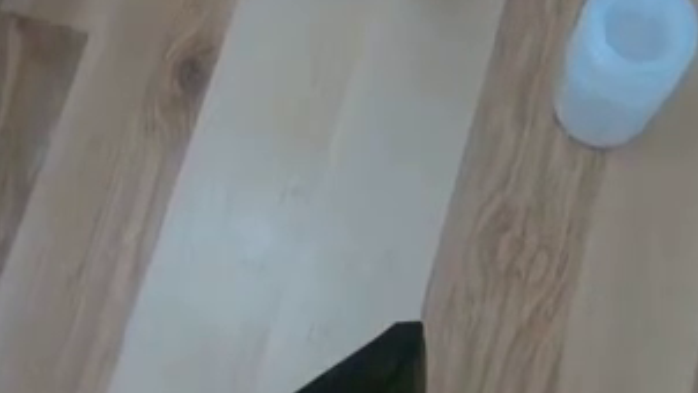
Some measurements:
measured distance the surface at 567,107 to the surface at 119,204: 14.8 cm
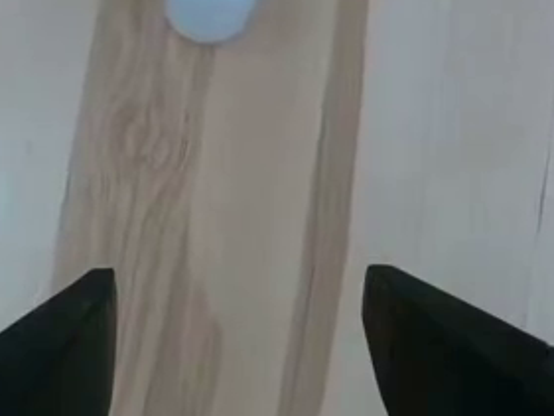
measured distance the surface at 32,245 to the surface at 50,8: 8.9 cm
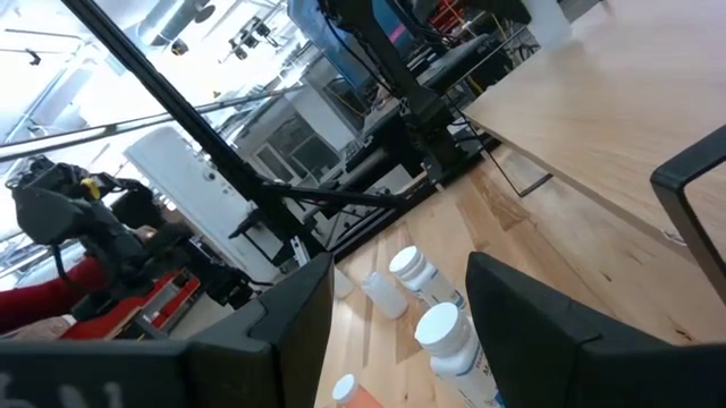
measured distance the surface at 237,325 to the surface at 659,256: 34.1 cm
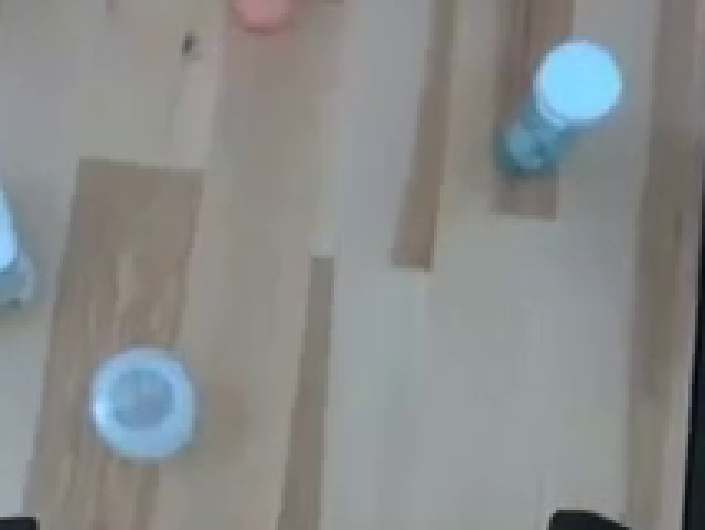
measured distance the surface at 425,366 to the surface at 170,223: 10.7 cm
